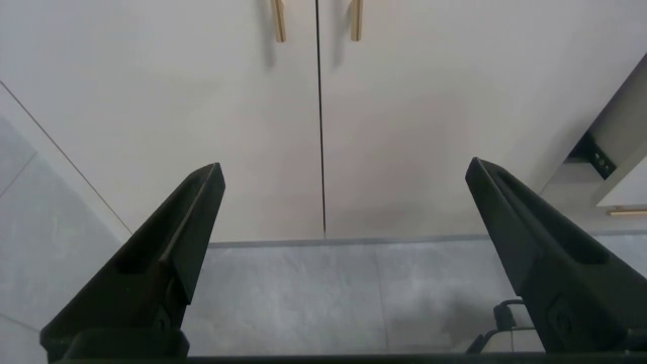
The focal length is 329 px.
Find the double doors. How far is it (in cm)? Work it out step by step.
Position in the image: (406, 121)
Opposite edges: (35, 120), (593, 120)
Apparent span = 593 - 35 = 558 px
True span: about 77.1 cm
Depth = focal length * true span / apparent span = 329 * 77.1 / 558 = 45.5 cm
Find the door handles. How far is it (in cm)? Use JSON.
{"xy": [277, 20], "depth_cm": 32.0}
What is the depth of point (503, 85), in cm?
41.8
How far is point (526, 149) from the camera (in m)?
0.506
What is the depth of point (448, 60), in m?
0.389
